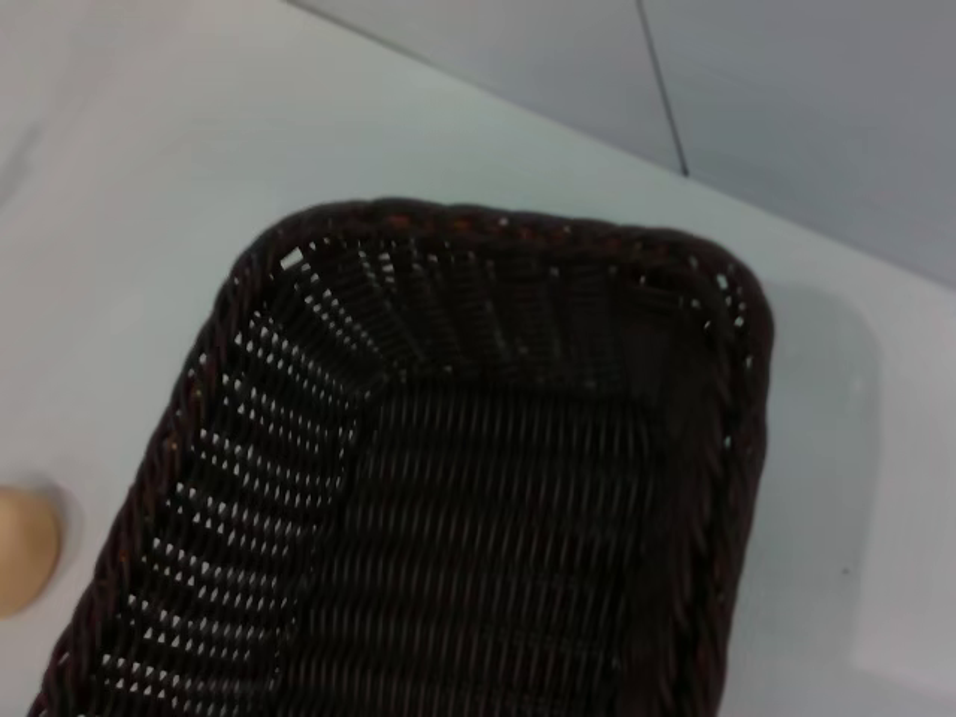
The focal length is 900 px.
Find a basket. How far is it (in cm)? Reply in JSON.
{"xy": [450, 471], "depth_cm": 40.3}
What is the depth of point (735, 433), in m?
0.271
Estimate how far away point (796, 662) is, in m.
0.339
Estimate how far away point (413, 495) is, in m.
0.404
